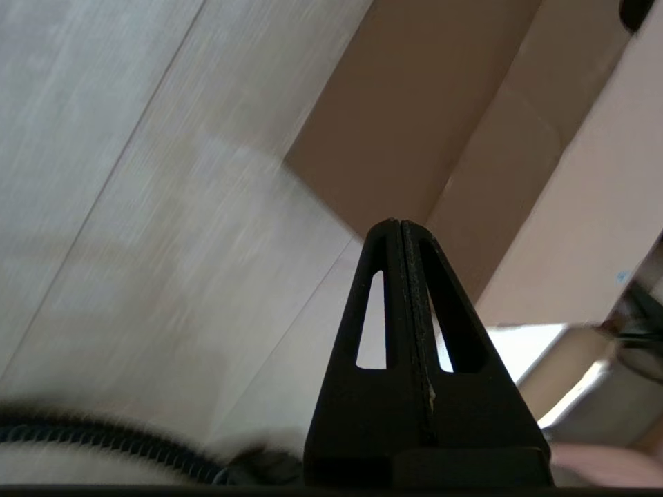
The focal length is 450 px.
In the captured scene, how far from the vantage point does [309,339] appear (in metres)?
0.415

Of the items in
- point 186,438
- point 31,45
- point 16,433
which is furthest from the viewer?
point 186,438

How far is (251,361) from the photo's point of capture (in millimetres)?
388

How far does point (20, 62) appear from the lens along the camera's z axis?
20.0cm

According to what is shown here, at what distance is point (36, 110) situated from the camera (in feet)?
0.697

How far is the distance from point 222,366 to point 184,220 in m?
0.143

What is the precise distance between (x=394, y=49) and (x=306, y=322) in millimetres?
237

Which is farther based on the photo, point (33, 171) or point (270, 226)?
point (270, 226)

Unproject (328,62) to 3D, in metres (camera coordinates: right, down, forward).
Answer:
(-0.001, -0.115, 0.280)

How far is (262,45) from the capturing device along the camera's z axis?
0.252 meters

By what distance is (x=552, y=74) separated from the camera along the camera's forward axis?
206mm

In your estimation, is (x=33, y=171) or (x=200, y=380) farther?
(x=200, y=380)

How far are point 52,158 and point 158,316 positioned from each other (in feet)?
0.408

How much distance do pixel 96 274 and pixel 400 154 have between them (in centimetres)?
19.1

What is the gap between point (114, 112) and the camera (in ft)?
0.758

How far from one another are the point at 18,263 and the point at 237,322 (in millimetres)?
152

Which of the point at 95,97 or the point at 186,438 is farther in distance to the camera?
the point at 186,438

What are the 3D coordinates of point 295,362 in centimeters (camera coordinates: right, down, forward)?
(-3.3, 10.7, 42.3)

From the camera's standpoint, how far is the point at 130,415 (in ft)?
1.120

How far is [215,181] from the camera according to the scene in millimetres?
283

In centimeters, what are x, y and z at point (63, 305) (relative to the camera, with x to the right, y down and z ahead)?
(-15.5, 3.3, 26.9)

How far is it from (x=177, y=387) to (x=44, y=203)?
0.588 feet

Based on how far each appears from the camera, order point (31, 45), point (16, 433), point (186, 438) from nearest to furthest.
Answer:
point (31, 45) → point (16, 433) → point (186, 438)
